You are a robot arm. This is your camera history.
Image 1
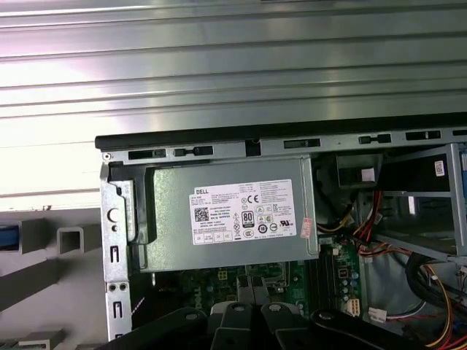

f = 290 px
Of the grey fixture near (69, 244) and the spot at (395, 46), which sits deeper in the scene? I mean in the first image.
spot at (395, 46)
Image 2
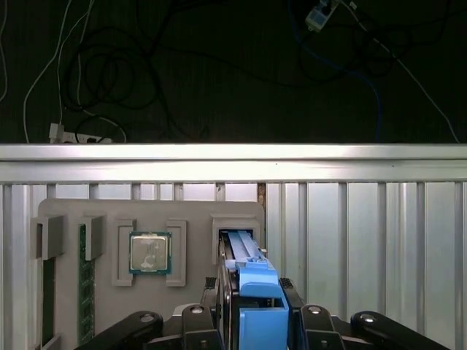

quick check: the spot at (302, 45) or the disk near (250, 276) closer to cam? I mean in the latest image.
disk near (250, 276)
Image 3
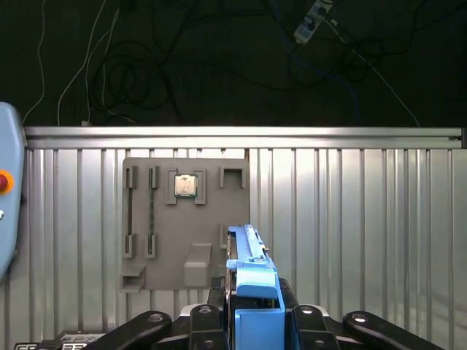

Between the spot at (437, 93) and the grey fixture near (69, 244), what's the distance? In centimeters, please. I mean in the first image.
51.3
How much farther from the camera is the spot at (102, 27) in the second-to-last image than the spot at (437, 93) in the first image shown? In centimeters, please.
69.6
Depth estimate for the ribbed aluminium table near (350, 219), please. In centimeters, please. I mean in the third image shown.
49.3
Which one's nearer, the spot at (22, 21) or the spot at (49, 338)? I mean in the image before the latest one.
spot at (49, 338)
